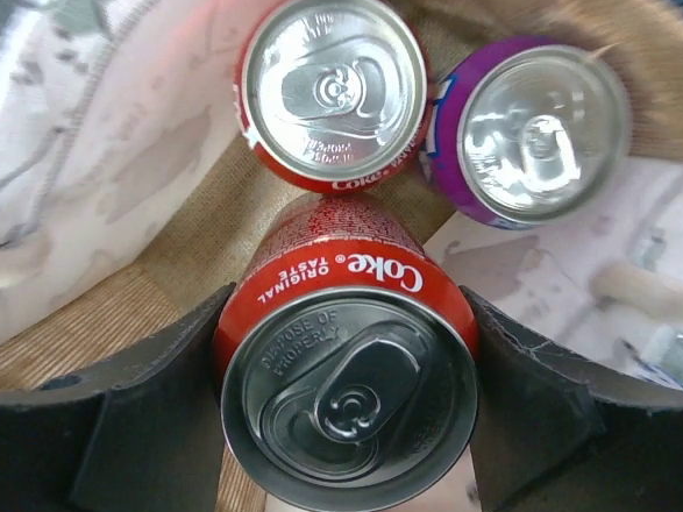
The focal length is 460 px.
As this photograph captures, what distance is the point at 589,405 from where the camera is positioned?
0.061m

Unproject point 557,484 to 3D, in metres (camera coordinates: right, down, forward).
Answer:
(0.035, 0.037, 0.071)

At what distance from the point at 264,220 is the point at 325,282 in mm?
167

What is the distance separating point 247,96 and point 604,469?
0.121 m

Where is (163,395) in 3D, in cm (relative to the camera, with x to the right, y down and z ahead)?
(-3.1, 2.4, 7.9)

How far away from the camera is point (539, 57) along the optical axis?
129 mm

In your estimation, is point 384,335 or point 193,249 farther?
point 193,249

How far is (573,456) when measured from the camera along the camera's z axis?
6.5 cm

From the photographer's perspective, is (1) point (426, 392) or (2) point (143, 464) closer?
(2) point (143, 464)

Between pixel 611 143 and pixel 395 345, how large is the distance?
10.1cm

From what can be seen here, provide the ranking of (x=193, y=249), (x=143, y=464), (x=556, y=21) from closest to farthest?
(x=143, y=464)
(x=556, y=21)
(x=193, y=249)

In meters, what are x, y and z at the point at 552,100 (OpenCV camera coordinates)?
(0.064, -0.047, 0.135)

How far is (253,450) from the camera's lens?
0.100 m

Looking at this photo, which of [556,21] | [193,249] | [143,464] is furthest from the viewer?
[193,249]

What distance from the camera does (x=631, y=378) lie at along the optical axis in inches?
3.09

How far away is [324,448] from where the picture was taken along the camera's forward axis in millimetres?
98

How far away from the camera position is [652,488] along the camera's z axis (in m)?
0.053

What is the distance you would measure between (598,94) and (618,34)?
20 millimetres

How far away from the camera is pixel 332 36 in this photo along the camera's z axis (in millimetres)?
127

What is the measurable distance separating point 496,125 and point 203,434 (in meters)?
0.118

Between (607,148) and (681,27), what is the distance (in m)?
0.042

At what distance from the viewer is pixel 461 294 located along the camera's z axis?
4.21 inches
